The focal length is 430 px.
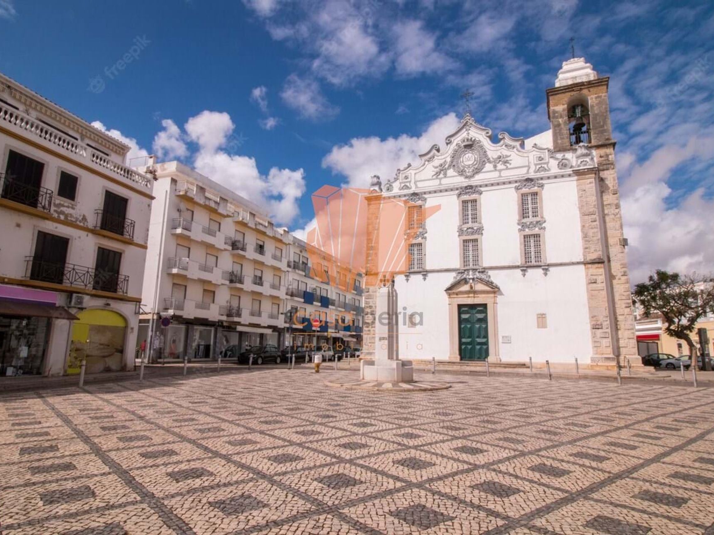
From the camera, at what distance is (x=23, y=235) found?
49.2ft

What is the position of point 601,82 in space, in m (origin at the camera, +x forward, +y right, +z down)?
(25.02, 14.22, -10.77)

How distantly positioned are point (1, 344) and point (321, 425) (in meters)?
14.2

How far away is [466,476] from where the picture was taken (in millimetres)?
4640

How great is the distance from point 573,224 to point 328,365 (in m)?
16.6

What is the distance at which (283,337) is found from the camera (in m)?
41.4

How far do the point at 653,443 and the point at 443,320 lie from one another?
18071 mm

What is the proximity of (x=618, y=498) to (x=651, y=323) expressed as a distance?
54453mm

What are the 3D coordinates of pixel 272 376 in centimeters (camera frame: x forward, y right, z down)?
(1769, -345, 446)

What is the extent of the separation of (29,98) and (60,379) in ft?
38.8

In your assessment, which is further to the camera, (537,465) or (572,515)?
(537,465)

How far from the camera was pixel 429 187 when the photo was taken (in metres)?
26.5

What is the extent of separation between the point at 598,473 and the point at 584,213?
20593 mm

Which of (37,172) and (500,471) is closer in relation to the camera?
(500,471)

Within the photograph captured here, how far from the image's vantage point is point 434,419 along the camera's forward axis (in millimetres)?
8029

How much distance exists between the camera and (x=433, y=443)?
239 inches

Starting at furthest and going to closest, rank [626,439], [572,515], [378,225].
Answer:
[378,225] > [626,439] > [572,515]

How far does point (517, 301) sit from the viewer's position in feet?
75.6

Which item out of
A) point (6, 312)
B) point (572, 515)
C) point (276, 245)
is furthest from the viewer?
point (276, 245)

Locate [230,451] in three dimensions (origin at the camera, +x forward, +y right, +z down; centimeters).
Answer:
(550, -161, 234)

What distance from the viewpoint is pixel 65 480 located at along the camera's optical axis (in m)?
4.29

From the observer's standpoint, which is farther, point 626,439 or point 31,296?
point 31,296

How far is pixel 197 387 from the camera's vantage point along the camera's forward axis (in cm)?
1299
